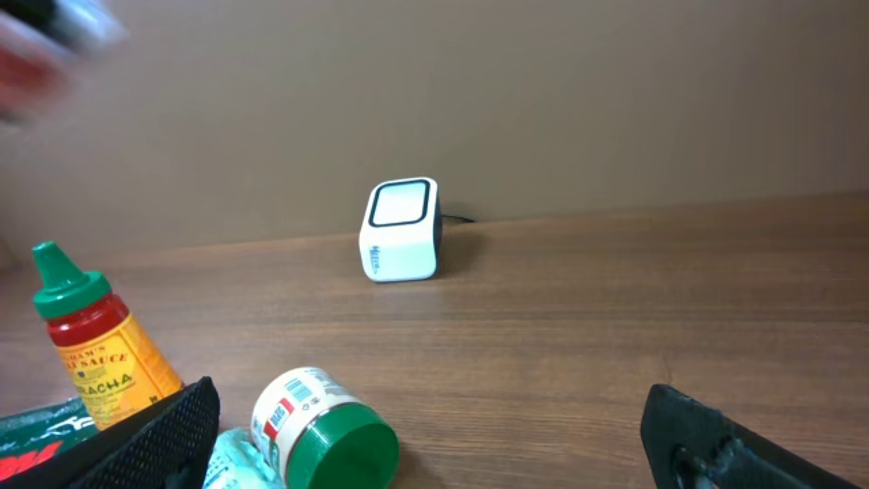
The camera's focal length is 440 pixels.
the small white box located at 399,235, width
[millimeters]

93 mm

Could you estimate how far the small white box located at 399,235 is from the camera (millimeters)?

500 mm

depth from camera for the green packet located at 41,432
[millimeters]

361 mm

